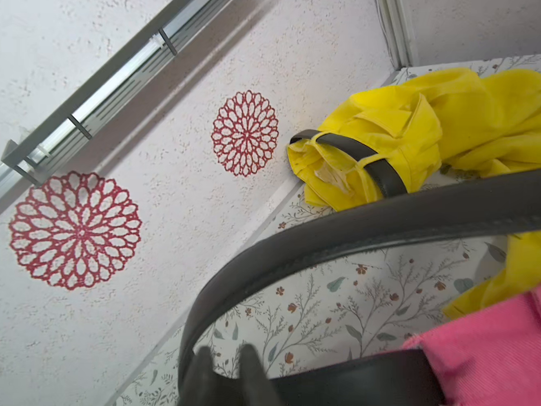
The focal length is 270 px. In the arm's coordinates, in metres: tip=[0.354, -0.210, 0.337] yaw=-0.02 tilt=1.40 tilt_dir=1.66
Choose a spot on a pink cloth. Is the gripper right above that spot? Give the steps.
Pink cloth: at (536, 390)
Spot straight below the gripper: (230, 358)
Offset right in the image: about 0.102 m
Offset up in the image: about 0.014 m, ignoring height (the point only appears below the landing spot because of the viewpoint)
Image right, in the arm's axes = (cos(yaw), sin(yaw)) = (cos(-0.02), sin(-0.02)) = (1.000, -0.020)
Image up, in the arm's axes = (-sin(yaw), cos(yaw)) = (0.020, 1.000)
Move = offset right * image right + offset up * image up = 0.102 * (1.000, -0.020) + 0.014 * (0.020, 1.000) = (0.102, 0.012) m
Target = tip + move = (0.354, -0.210) + (0.102, 0.012) = (0.456, -0.198) m
Distance to move = sqrt(0.102^2 + 0.012^2) = 0.103 m
Lined up (within 0.02 m)? 0.103 >= 0.02, so no
